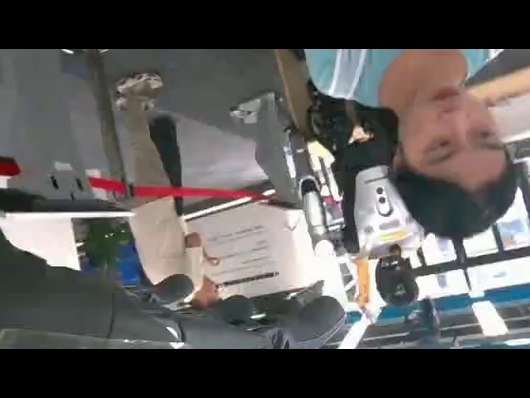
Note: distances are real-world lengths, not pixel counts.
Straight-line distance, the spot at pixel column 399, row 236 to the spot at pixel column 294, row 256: 6.37 metres.
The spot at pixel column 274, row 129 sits 3.74 metres from the camera.
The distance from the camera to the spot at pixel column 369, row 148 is 1.90 metres.
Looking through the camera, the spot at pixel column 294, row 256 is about 8.12 metres away.
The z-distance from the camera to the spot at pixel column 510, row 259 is 7.31 metres.
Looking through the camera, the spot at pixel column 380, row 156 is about 1.89 metres away.
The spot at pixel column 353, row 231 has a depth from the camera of 1.90 metres.
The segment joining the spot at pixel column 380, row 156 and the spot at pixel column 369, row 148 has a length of 0.06 metres.
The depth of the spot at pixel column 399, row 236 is 1.83 metres.
